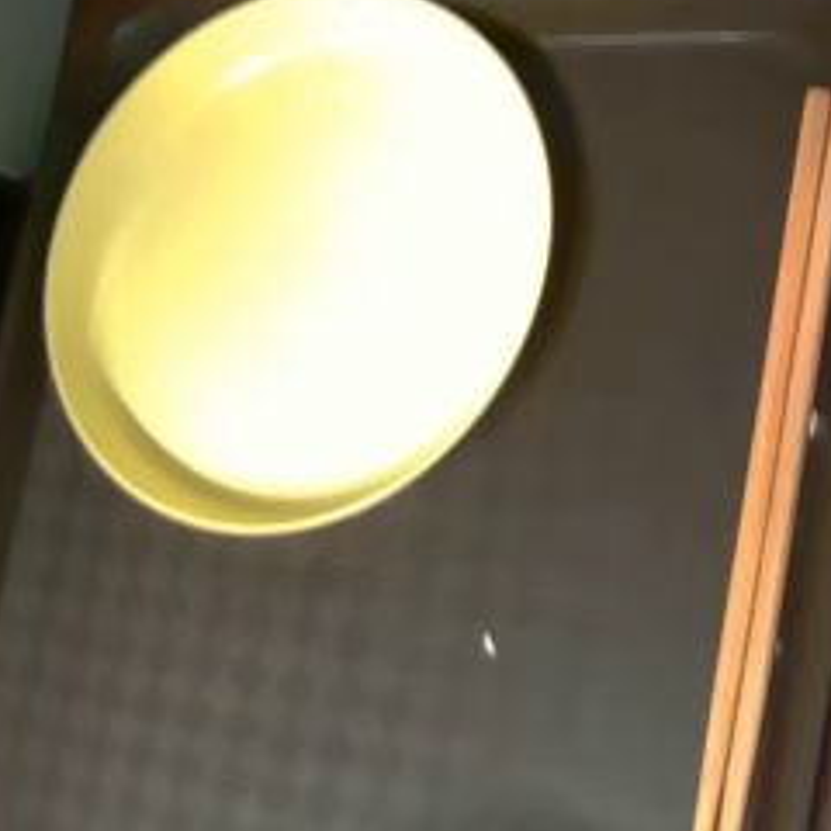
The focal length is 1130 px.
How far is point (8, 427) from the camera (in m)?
0.414
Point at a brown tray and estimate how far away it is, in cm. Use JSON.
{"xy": [257, 787], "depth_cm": 36.1}
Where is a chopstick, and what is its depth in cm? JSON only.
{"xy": [811, 285], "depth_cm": 31.4}
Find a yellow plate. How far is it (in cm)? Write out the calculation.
Location: (296, 268)
Endpoints: (96, 460), (498, 58)
Apparent span = √((498 − 96)² + (460 − 58)²) = 569 px
Real span ≈ 18.5 cm
Distance = focal length × real span ÷ apparent span = 1130 × 18.5 ÷ 569 = 36.7 cm
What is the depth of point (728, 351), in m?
0.324
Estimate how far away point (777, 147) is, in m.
0.327
